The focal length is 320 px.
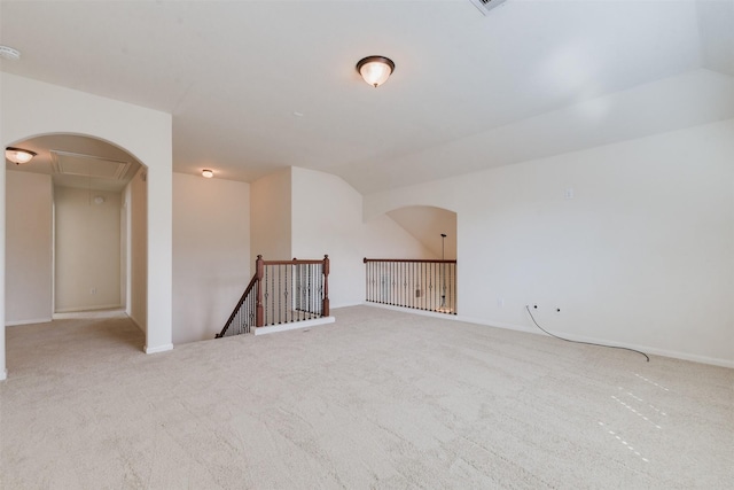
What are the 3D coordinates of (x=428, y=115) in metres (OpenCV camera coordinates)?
(0.77, -1.63, 4.04)

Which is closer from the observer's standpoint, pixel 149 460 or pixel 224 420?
pixel 149 460

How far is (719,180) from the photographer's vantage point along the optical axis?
340cm

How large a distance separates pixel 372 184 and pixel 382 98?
3366 mm

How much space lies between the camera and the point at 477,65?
296 centimetres

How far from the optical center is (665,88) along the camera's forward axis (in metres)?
3.24

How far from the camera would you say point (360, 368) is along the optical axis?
3277mm

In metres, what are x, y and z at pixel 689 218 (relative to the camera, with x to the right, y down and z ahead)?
(3.60, -0.29, 3.58)

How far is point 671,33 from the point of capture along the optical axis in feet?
8.30

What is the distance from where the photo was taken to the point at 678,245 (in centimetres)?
364

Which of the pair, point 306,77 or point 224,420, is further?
point 306,77

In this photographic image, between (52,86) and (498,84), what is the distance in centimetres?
457

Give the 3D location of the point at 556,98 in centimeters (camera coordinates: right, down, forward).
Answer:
(211, -163, 357)

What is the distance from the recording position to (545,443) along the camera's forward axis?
2.02m

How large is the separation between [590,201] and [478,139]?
67.1 inches

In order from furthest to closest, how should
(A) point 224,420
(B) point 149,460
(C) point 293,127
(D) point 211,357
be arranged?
(C) point 293,127
(D) point 211,357
(A) point 224,420
(B) point 149,460

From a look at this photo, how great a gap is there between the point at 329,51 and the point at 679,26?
8.97 feet

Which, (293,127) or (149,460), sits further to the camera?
(293,127)

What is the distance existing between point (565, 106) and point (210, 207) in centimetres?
683

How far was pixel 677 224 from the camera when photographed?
3650 millimetres

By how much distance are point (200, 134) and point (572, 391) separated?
5.45 meters

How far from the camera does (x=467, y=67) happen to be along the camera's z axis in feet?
9.79

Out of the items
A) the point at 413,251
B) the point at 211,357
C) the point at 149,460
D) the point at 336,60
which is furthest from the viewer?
the point at 413,251
